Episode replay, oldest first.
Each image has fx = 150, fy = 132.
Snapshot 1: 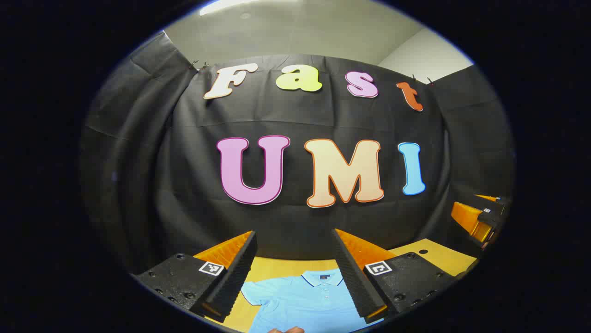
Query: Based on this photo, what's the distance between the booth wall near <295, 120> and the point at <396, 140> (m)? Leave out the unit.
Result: 0.486
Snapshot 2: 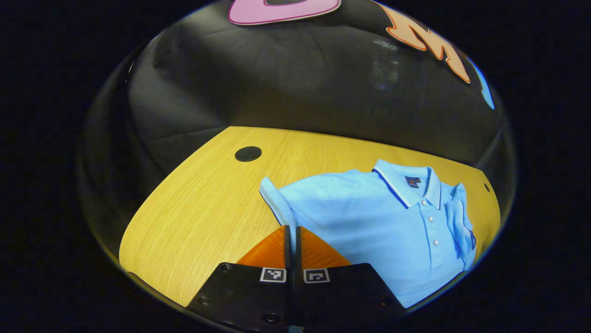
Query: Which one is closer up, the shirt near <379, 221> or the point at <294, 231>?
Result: point at <294, 231>
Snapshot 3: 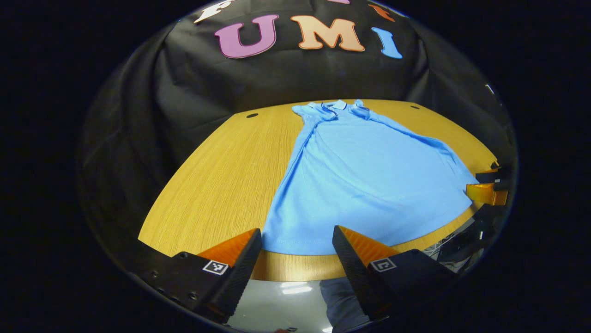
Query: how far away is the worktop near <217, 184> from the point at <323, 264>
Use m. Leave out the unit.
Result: 0.220
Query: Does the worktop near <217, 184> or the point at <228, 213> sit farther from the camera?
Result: worktop near <217, 184>
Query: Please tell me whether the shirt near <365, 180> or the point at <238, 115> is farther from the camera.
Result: point at <238, 115>
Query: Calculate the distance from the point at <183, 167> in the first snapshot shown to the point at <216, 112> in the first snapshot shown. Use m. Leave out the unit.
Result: 0.361
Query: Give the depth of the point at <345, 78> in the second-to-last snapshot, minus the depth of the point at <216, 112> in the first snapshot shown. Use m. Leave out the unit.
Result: -0.400
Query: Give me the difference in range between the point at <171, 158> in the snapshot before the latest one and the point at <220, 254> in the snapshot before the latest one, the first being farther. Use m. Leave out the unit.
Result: 0.277
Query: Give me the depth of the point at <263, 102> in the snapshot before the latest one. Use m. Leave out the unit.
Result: 0.306
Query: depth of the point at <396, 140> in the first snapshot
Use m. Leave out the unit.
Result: 0.565
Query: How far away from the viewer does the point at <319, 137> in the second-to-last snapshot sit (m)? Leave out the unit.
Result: 0.336
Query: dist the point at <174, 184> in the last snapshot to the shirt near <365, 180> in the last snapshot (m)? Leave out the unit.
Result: 0.387
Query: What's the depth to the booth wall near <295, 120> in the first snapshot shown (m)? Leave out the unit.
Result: 0.609
